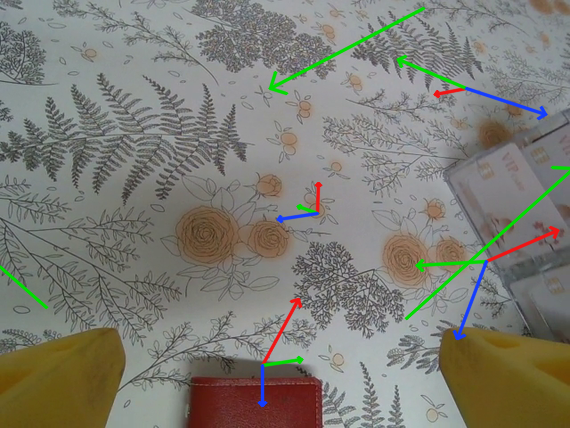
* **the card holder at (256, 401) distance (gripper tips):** 12.2 cm
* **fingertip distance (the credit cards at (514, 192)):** 24.8 cm
